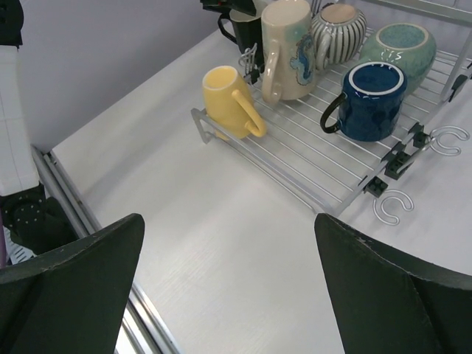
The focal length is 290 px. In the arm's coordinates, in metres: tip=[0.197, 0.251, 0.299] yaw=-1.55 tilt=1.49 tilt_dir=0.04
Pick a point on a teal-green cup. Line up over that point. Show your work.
Teal-green cup: pixel (402, 44)
Going straight down, the gripper lands at: (276, 318)
Gap right in the picture ≈ 0.227 m
Gap up in the picture ≈ 0.336 m
Picture right, in the arm's axes = (cos(yaw), sin(yaw)) = (cos(-1.55), sin(-1.55)) = (0.021, -1.000)
Picture up, in the arm's axes = (-sin(yaw), cos(yaw)) = (1.000, 0.021)
Move = gap right * picture right + gap up * picture up = 0.227 * (0.021, -1.000) + 0.336 * (1.000, 0.021) = (0.341, -0.220) m
Goal = tip + move = (0.197, 0.251) + (0.341, -0.220) = (0.538, 0.031) m
Distance to move = sqrt(0.341^2 + (-0.220)^2) = 0.406 m
Lined up before the move (within 0.02 m)? 0.406 >= 0.02, so no
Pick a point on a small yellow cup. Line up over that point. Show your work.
Small yellow cup: pixel (226, 95)
Going straight down, the gripper lands at: (276, 318)
Gap right in the picture ≈ -0.037 m
Gap up in the picture ≈ 0.280 m
Picture right, in the arm's axes = (cos(yaw), sin(yaw)) = (cos(-1.55), sin(-1.55)) = (0.021, -1.000)
Picture up, in the arm's axes = (-sin(yaw), cos(yaw)) = (1.000, 0.021)
Move = gap right * picture right + gap up * picture up = -0.037 * (0.021, -1.000) + 0.280 * (1.000, 0.021) = (0.279, 0.043) m
Goal = tip + move = (0.197, 0.251) + (0.279, 0.043) = (0.476, 0.294) m
Distance to move = sqrt(0.279^2 + 0.043^2) = 0.282 m
Lined up before the move (within 0.02 m)? 0.282 >= 0.02, so no
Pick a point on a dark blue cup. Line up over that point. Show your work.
Dark blue cup: pixel (369, 99)
Going straight down, the gripper lands at: (276, 318)
Gap right in the picture ≈ 0.156 m
Gap up in the picture ≈ 0.238 m
Picture right, in the arm's axes = (cos(yaw), sin(yaw)) = (cos(-1.55), sin(-1.55)) = (0.021, -1.000)
Picture up, in the arm's axes = (-sin(yaw), cos(yaw)) = (1.000, 0.021)
Move = gap right * picture right + gap up * picture up = 0.156 * (0.021, -1.000) + 0.238 * (1.000, 0.021) = (0.241, -0.151) m
Goal = tip + move = (0.197, 0.251) + (0.241, -0.151) = (0.438, 0.100) m
Distance to move = sqrt(0.241^2 + (-0.151)^2) = 0.284 m
Lined up before the move (within 0.02 m)? 0.284 >= 0.02, so no
